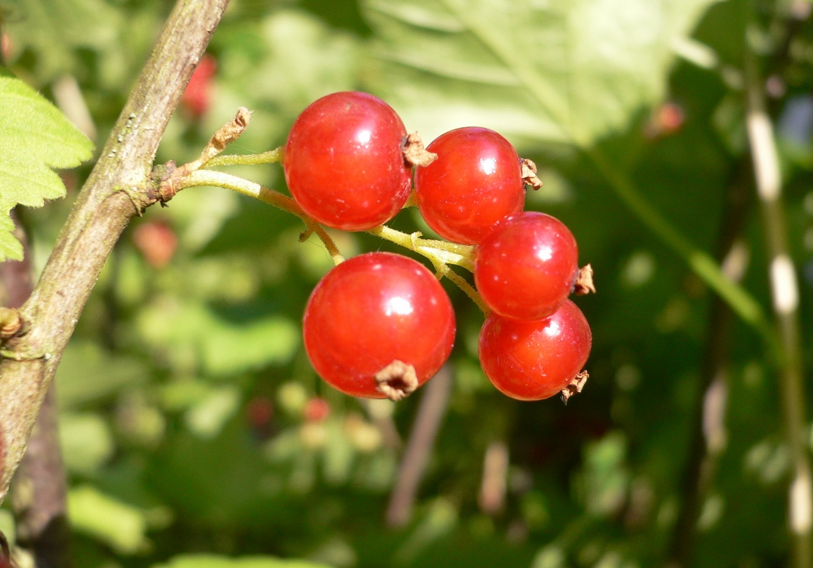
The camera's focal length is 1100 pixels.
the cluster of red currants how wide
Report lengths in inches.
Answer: 0.8 in
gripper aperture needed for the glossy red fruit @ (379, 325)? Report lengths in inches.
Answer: 0.4 in
